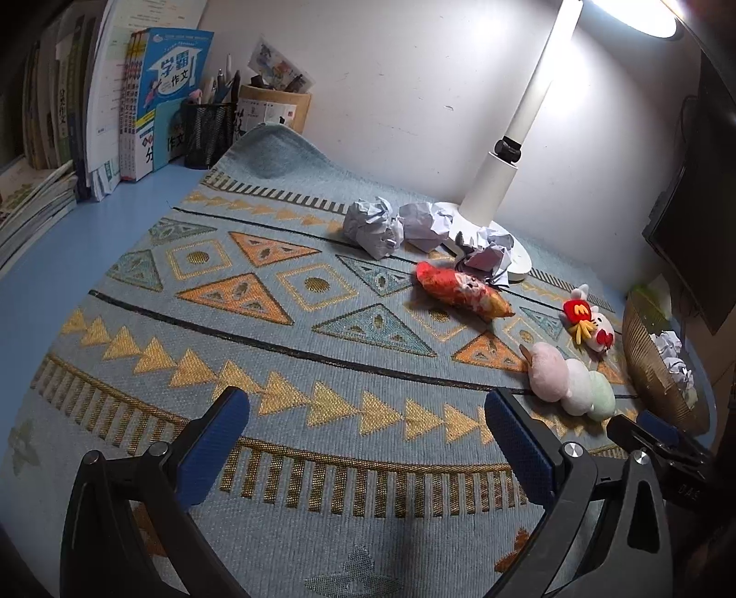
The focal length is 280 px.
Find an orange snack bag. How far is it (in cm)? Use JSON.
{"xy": [462, 291], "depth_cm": 21.2}
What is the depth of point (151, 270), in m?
0.17
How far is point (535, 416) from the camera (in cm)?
17.4
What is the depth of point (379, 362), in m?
0.17
